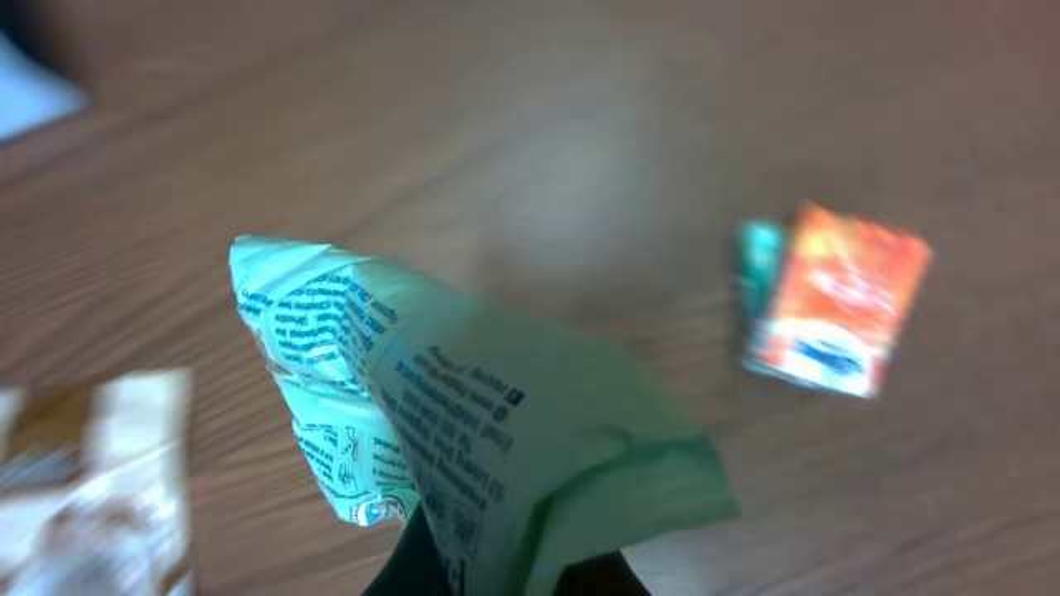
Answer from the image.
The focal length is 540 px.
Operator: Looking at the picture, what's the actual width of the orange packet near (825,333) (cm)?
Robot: Somewhere near 5.7 centimetres.
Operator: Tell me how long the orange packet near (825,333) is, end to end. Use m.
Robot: Somewhere around 0.081 metres.
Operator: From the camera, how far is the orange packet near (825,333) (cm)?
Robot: 25.3 centimetres from the camera.
